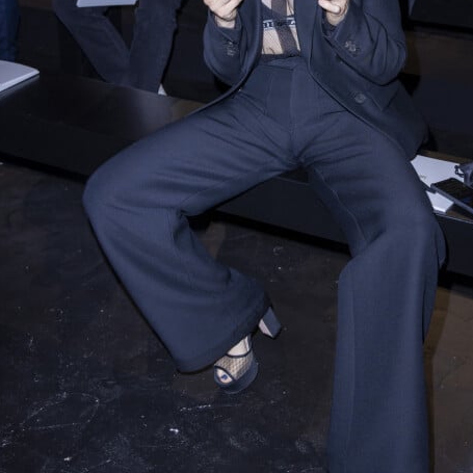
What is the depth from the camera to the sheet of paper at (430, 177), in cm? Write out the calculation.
Opposite edges: (418, 154), (445, 213)
True size across the line of sight: about 15.0 cm
Apparent size = sqrt((445 - 418)^2 + (213 - 154)^2) = 65 px
Focal length: about 790 px
Distance from the camera = focal length * true size / apparent size = 790 * 15.0 / 65 = 182.3 cm
